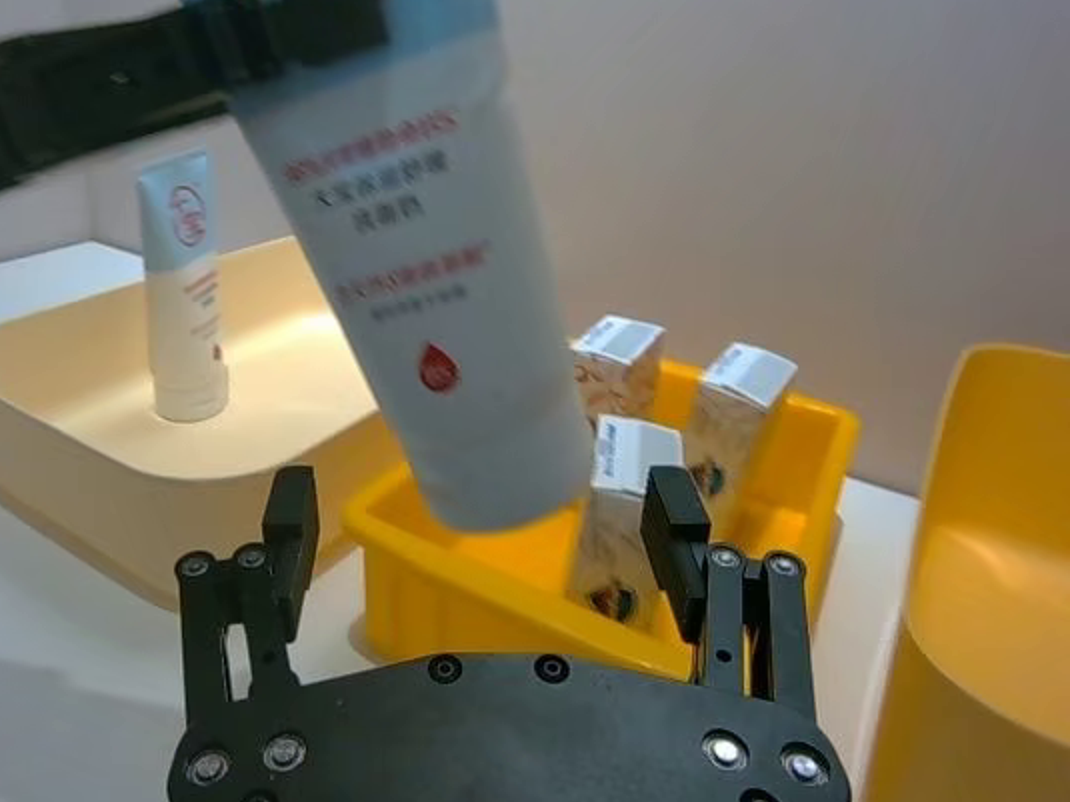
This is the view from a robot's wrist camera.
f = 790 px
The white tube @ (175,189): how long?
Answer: around 17.4 centimetres
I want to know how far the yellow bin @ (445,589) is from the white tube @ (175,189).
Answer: around 30.7 centimetres
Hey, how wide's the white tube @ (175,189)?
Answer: around 4.5 centimetres
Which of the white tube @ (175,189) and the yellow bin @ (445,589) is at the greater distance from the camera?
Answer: the white tube
